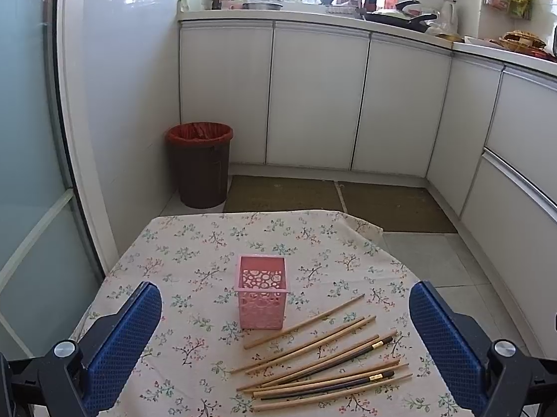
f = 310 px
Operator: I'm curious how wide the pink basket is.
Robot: 7.1 cm, roughly.
